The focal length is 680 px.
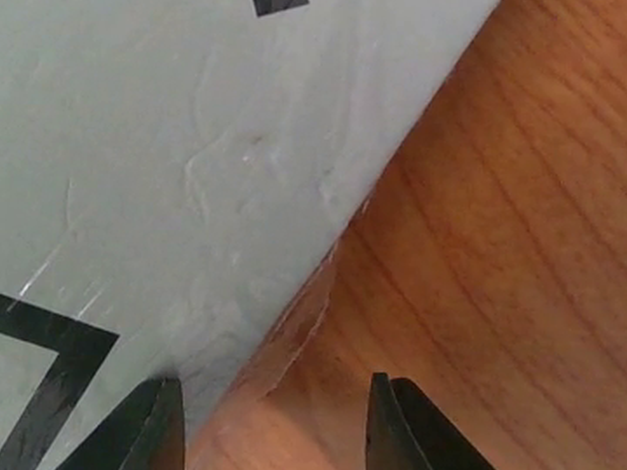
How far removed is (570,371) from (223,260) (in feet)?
0.188

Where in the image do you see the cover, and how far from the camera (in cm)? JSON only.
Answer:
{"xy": [56, 18], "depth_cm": 7.4}

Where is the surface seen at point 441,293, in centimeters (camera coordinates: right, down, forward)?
(1.9, 0.9, 10.7)

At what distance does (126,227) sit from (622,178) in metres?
0.070

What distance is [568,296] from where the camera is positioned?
4.15 inches

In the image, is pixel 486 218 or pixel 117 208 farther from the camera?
pixel 486 218

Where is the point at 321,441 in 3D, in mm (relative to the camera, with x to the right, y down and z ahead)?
(1, 34, 115)

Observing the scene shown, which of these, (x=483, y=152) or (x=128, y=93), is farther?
(x=483, y=152)

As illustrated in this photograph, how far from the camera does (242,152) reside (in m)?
0.082

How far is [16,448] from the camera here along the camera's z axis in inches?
3.64

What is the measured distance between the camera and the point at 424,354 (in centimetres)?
11.0

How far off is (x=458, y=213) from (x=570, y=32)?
30 mm

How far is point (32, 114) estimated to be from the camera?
7.7cm

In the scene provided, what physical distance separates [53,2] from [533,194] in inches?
2.78

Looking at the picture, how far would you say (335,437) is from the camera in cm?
11.5

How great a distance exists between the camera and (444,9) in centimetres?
8.2

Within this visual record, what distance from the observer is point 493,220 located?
0.103m
